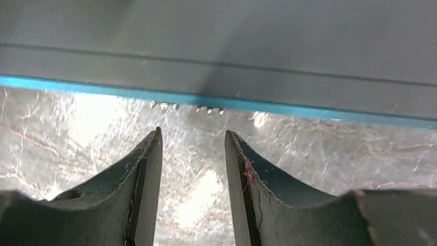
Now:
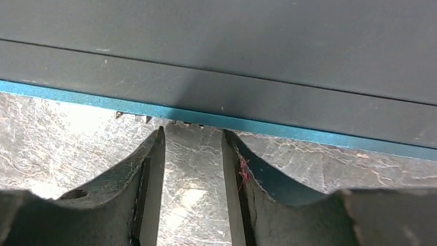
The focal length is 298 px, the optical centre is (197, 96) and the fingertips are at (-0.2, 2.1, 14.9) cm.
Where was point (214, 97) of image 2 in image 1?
[231, 86]
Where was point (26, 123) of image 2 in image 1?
[69, 119]
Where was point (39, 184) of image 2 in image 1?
[81, 171]
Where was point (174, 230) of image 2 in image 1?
[199, 204]
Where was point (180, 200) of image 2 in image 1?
[203, 178]
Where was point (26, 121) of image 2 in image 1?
[70, 117]
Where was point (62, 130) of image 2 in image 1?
[101, 122]
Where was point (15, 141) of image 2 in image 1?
[61, 135]
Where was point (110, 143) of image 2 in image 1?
[141, 132]
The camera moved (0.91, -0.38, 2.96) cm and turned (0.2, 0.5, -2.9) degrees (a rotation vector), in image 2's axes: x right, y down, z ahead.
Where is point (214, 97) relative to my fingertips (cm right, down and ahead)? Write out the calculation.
In image 1: (231, 86)
Lens distortion: small
Without the rotation = (231, 86) rotated by (-0.2, -0.5, 2.9) degrees = (229, 89)
Shift in x = 229 - 214 = 15 px
Pixels from centre = 229 - 197 = 32 px
Depth = (focal length * move right - pixels from centre * move ahead) / shift = (298 * 0.91 - 32 * 2.96) / 15 = (271.18 - 94.72) / 15 = 176.46 / 15 = 11.8 cm
Right of the camera = (x - centre x) * depth / focal length = (214 - 197) * 11.8 / 298 = 0.7 cm
Down from the camera = (y - centre y) * depth / focal length = (97 - 96) * 11.8 / 298 = 0.0 cm
From the fingertips = (right, down, depth) - fingertips = (0.7, 0.0, 11.8) - (-0.2, 2.1, 14.9) = (0.9, -2.1, -3.1) cm
Between the fingers? no
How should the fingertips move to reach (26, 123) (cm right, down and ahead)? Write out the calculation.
In image 1: (69, 119)
Lens distortion: small
Without the rotation = (69, 119) rotated by (-0.2, -0.5, 2.9) degrees = (65, 114)
Shift in x = 65 - 26 = 39 px
Pixels from centre = 65 - 197 = -132 px
Depth = (focal length * move right - pixels from centre * move ahead) / shift = (298 * 0.91 - (-132) * 2.96) / 39 = (271.18 - (-390.72)) / 39 = 661.9 / 39 = 17.0 cm
Right of the camera: about -9.9 cm
Down from the camera: about 1.6 cm
From the fingertips = (right, down, depth) - fingertips = (-9.9, 1.6, 17.0) - (-0.2, 2.1, 14.9) = (-9.7, -0.5, 2.1) cm
Between the fingers? no
